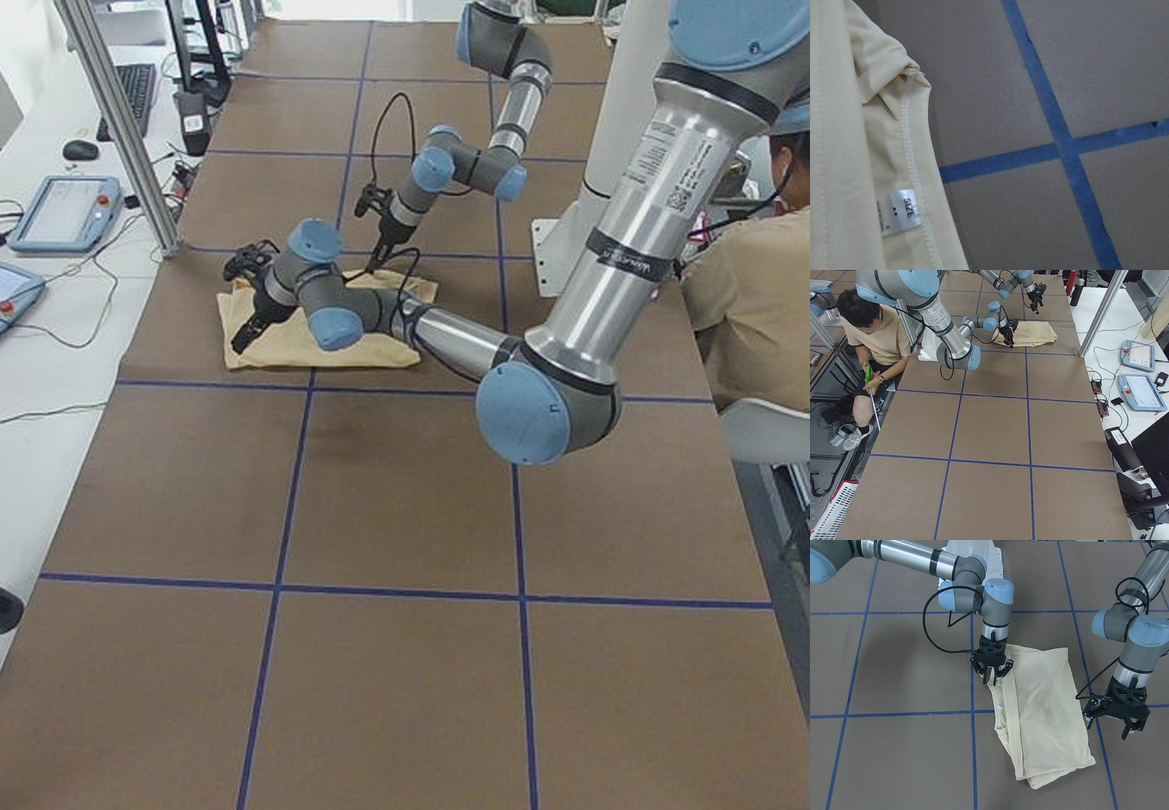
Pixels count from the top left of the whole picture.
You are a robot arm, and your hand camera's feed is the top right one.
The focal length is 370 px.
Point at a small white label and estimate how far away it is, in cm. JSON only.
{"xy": [901, 211], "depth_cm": 18.2}
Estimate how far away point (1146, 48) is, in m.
0.230
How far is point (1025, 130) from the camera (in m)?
0.208
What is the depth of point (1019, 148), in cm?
20.3
